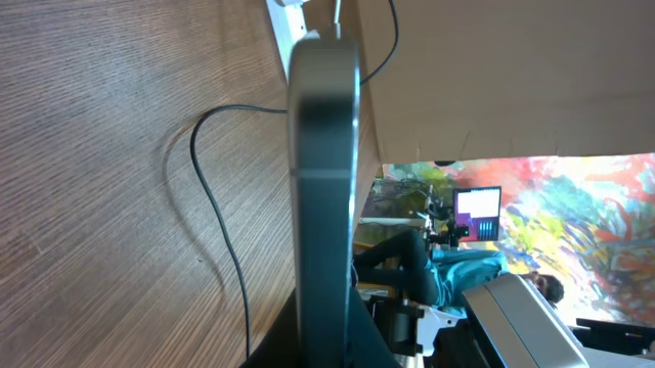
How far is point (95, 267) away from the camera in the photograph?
0.218 meters

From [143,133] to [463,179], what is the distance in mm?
2449

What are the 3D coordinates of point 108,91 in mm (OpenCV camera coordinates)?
(-151, -64, 226)

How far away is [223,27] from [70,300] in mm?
271

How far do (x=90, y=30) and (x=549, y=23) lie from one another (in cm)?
79.7

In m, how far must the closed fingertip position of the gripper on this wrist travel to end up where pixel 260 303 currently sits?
0.330

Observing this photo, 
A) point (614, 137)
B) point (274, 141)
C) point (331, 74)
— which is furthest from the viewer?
point (614, 137)

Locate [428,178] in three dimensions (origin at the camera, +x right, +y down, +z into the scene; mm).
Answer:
(726, -49, 2411)

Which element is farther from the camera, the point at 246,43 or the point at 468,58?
the point at 468,58

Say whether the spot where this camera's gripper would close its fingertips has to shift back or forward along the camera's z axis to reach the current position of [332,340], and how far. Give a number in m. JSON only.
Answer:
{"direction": "back", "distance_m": 0.032}

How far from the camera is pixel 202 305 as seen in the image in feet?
1.007

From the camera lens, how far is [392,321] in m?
0.458

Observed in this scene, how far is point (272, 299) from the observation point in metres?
0.421

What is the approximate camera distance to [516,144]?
825 millimetres

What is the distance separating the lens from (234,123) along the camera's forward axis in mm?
350

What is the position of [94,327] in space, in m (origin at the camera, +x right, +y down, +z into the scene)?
(-0.155, 0.095, 0.217)

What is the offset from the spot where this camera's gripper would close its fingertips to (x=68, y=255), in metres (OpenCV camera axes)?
(-0.160, 0.010, 0.107)

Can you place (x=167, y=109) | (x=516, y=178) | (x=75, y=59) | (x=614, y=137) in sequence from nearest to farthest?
(x=75, y=59)
(x=167, y=109)
(x=614, y=137)
(x=516, y=178)

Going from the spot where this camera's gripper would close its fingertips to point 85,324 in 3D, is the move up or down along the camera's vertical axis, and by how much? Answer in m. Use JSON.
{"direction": "down", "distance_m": 0.056}

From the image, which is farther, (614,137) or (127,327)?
(614,137)

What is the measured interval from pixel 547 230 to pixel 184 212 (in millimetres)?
2793

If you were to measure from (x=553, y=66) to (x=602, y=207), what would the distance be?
2.174 meters

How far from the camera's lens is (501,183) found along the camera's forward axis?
2.375 meters

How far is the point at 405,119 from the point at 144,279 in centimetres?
74.6

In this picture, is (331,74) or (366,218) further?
(366,218)

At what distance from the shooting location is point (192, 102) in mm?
297

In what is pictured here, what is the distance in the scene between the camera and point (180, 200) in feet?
0.931
